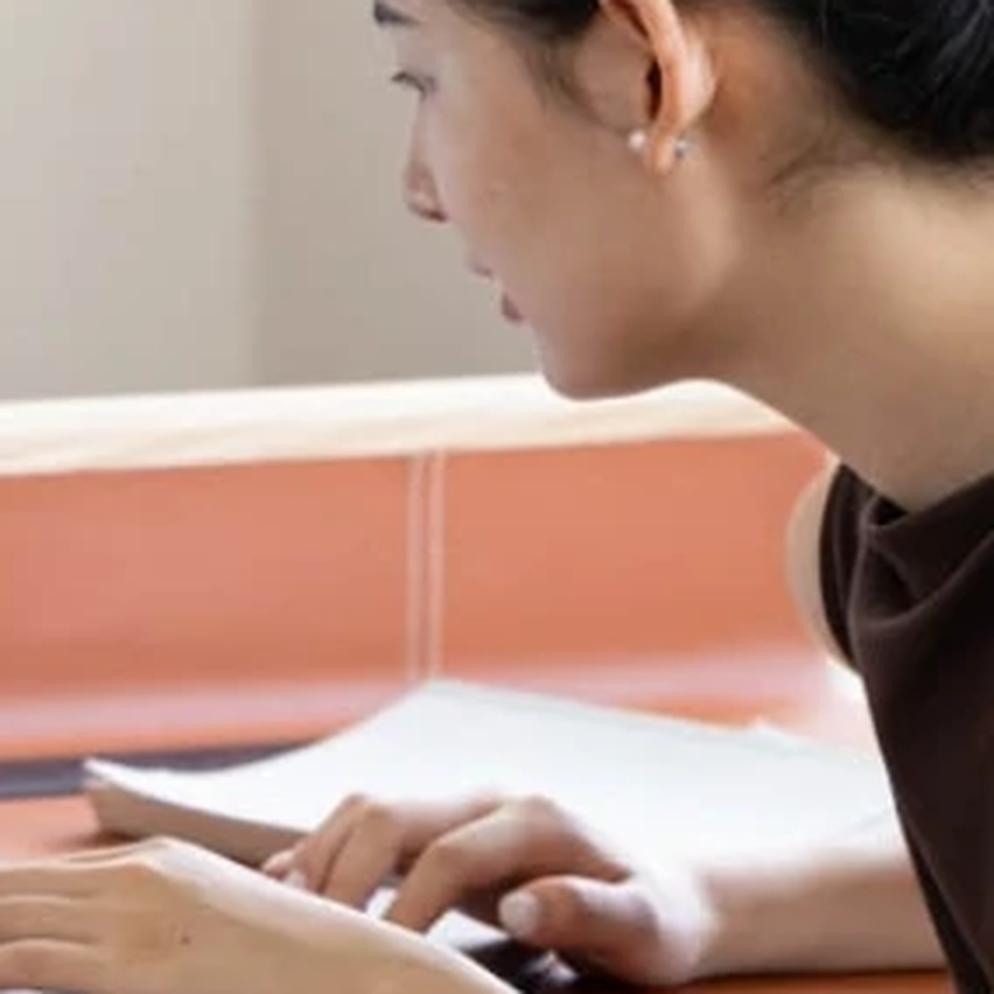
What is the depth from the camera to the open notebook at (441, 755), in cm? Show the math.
Edge pixels: (85, 780), (883, 760)
Real size across the view ≈ 25.4 cm
Size in the image = √((883 − 85)² + (780 − 760)²) = 798 px
Focal length ≈ 11900 px
Distance = focal length × real size / size in the image = 11900 × 25.4 / 798 = 378.8 cm
